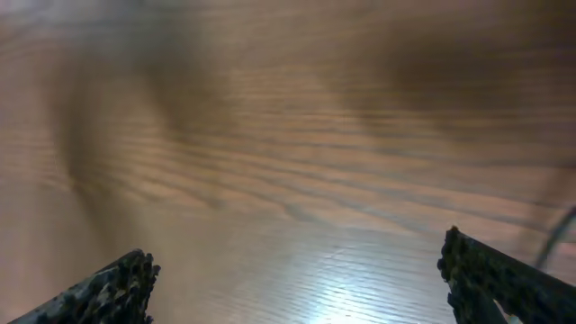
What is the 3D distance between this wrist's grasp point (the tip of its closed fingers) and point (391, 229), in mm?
143

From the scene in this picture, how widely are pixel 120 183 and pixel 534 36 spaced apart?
1.299 ft

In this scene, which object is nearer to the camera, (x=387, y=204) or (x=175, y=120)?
(x=387, y=204)

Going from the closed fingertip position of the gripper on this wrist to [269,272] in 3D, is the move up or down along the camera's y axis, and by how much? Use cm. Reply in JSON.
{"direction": "down", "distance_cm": 6.1}

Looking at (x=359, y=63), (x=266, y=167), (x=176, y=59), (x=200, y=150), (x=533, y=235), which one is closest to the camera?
(x=533, y=235)

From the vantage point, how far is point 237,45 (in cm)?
28.3

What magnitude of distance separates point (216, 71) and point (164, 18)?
0.105 meters

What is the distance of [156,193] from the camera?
12.23 inches

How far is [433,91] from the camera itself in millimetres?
209

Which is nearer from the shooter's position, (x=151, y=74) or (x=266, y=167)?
(x=266, y=167)

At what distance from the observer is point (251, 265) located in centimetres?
25.8

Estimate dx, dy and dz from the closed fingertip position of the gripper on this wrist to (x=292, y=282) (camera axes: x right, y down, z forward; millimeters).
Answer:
(7, 66, 146)

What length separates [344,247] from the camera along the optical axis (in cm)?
22.6

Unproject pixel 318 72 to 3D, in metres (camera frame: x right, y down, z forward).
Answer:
(0.028, -0.074, 0.246)

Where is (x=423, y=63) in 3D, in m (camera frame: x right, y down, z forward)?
(0.101, -0.071, 0.213)

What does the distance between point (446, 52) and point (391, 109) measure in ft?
0.176

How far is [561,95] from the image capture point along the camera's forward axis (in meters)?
0.179

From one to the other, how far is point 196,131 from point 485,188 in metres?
0.249

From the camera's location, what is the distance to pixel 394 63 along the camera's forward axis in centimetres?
22.1

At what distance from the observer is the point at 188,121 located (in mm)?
300

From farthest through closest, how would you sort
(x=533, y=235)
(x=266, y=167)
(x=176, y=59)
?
(x=176, y=59) → (x=266, y=167) → (x=533, y=235)

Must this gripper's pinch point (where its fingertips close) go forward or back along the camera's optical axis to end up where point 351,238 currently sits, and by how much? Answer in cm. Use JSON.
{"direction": "forward", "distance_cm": 13.0}

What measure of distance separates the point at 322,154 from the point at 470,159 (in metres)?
0.104

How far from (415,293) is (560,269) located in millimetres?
84

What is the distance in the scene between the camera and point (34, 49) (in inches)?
17.12

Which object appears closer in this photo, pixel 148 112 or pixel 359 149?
pixel 359 149

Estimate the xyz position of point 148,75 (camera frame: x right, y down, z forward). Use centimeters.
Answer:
(-15.5, -9.7, 33.0)
